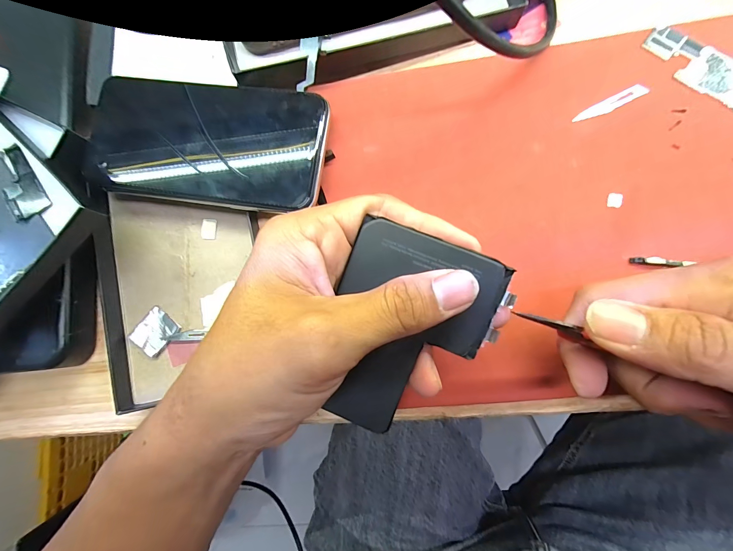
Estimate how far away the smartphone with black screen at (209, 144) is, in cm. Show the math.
Endpoints: (91, 133), (325, 155)
Real size ~ 13.3 cm
Apparent size = sqrt((325 - 91)**2 + (155 - 133)**2) = 235 px
Focal length ~ 320 px
Distance from the camera = focal length * real size / apparent size = 320 * 13.3 / 235 = 18.1 cm
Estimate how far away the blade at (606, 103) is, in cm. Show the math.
Endpoints: (573, 122), (645, 87)
Real size ~ 4.4 cm
Apparent size = sqrt((645 - 573)**2 + (122 - 87)**2) = 80 px
Distance from the camera = focal length * real size / apparent size = 320 * 4.4 / 80 = 17.6 cm
